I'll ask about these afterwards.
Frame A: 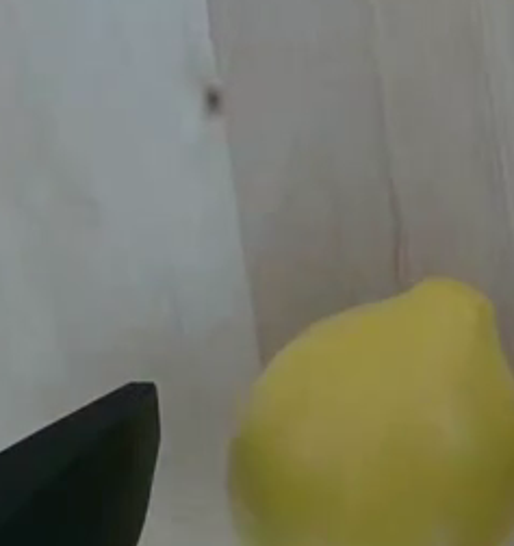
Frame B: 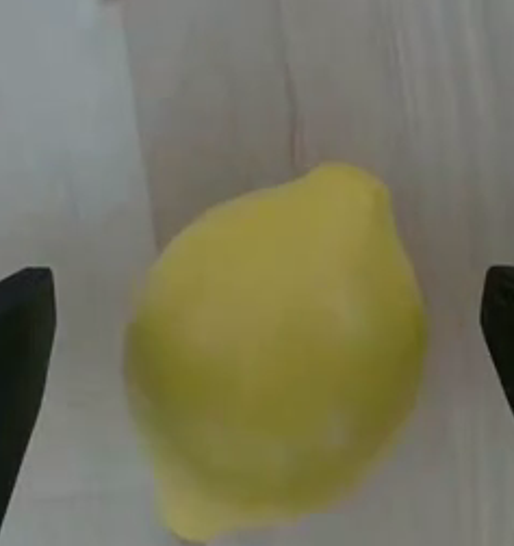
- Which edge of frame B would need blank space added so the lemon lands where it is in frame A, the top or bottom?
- top
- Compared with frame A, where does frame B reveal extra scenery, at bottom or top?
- bottom
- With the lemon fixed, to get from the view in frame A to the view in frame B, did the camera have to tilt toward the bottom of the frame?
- yes
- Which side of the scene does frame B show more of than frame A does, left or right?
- right
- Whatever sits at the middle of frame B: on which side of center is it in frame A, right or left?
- right
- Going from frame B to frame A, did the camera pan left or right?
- left
